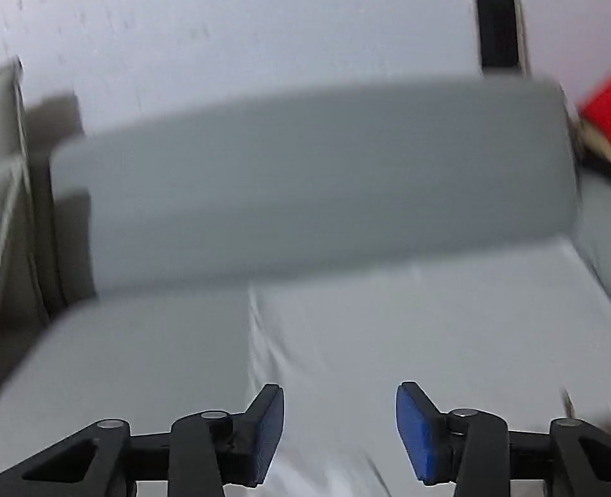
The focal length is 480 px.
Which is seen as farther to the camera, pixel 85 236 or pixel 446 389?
pixel 85 236

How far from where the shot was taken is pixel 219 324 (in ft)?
1.895

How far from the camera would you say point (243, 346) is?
528mm

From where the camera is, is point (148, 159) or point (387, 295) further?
point (148, 159)

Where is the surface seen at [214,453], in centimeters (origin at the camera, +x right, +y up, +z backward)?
(-1.8, -3.8, -8.3)

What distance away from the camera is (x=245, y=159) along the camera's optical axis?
68.2 cm

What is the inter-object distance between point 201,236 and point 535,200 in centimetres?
49.5

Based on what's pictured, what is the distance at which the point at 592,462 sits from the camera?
74 millimetres

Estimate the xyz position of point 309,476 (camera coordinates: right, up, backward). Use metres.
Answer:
(0.001, -0.177, -0.340)

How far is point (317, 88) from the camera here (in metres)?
0.698

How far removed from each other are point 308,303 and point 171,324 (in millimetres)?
183

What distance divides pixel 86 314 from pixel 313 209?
0.381 metres

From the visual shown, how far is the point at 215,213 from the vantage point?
69.1 centimetres

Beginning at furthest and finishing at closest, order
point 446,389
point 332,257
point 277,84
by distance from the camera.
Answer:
point 277,84 → point 332,257 → point 446,389

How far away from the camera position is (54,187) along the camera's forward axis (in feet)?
2.414

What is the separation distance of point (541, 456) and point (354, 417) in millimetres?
335

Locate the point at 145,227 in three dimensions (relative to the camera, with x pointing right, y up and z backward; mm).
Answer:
(-249, 35, -709)

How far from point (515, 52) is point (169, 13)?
0.574 metres

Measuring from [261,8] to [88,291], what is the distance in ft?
1.774

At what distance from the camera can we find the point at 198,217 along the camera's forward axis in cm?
69.5

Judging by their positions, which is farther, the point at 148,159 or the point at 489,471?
the point at 148,159

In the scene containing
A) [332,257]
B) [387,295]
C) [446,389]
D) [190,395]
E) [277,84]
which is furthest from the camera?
[277,84]

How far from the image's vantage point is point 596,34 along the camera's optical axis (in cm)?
65.0
